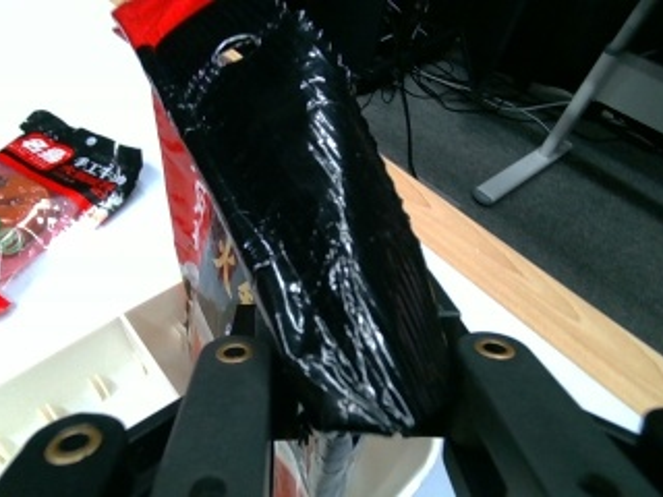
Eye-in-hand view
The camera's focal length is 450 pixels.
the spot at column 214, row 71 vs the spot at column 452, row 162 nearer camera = spot at column 214, row 71
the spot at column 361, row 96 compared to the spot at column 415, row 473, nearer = spot at column 415, row 473
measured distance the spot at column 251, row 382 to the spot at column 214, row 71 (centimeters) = 5.8
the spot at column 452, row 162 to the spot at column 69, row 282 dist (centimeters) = 141.4
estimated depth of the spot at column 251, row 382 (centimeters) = 6.5
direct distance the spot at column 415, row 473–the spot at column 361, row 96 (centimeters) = 167.5
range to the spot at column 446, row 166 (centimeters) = 151.7
